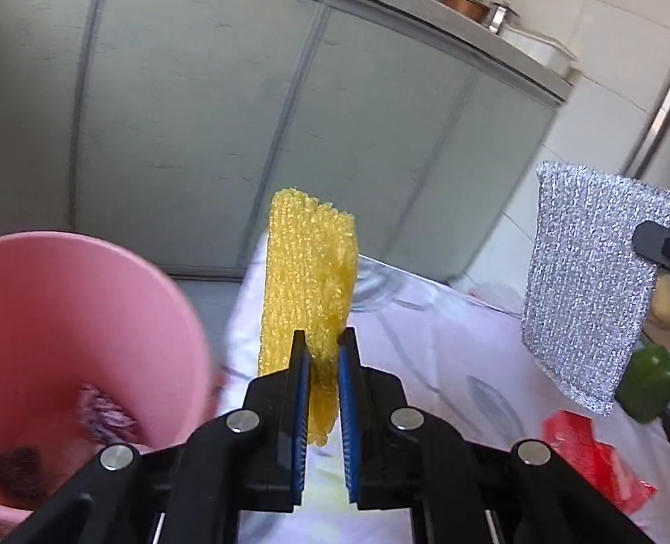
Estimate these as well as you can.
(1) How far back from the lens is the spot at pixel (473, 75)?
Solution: ~82.5 centimetres
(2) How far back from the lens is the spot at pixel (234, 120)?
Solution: ~71.5 centimetres
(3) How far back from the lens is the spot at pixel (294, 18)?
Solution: ~61.6 centimetres
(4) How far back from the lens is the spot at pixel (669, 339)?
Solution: ~50.3 centimetres
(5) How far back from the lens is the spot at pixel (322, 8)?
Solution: ~62.0 centimetres
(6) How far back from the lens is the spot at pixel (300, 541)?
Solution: ~18.9 centimetres
